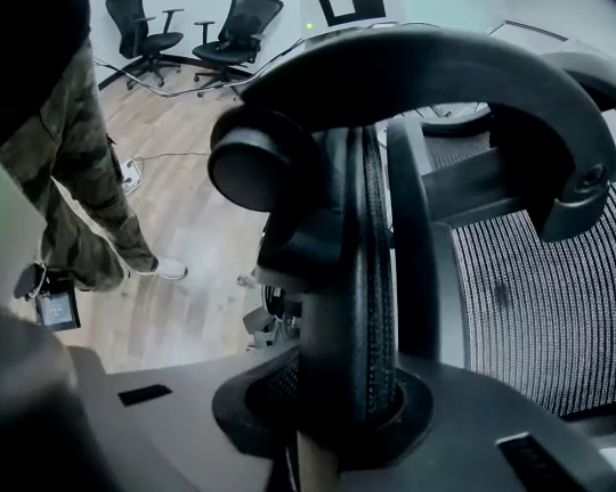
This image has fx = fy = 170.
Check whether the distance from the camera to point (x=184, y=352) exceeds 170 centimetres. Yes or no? no
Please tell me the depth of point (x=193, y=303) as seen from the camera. 86.2 centimetres
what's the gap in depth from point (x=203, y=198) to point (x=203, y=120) 18.5 centimetres
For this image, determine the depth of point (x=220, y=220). 108.1 centimetres
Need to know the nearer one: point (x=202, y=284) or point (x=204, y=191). point (x=202, y=284)
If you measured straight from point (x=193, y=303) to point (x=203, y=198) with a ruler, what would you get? 67.4 centimetres
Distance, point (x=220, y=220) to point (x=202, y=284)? 41.9 centimetres
